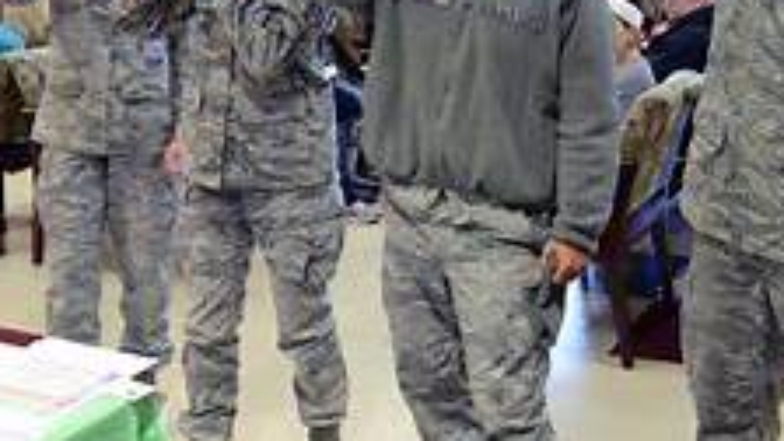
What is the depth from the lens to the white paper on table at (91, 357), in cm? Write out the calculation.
Opposite edges: (30, 345), (147, 372)
Real span parallel to the image plane ≈ 16.2 cm
Span in pixels = √((147 - 30)² + (372 - 345)²) = 120 px
Focal length ≈ 1250 px
Depth = focal length × real span / span in pixels = 1250 × 16.2 / 120 = 168.8 cm
